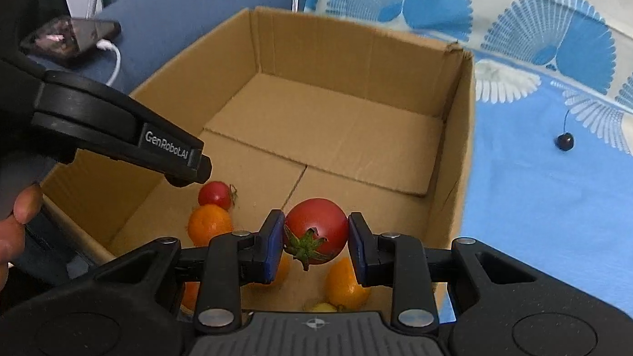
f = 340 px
If the robot picked up the red tomato seen at (316, 227), it would carry it to the phone by moving it to the left in the frame.
For the phone seen at (64, 39) to end up where the cardboard box seen at (301, 107) is, the camera-frame move is 264 millimeters right, 72 millimeters down and 127 millimeters forward.
Pushing the red tomato seen at (316, 227) to the cardboard box seen at (301, 107) moves it, in depth from the camera, farther
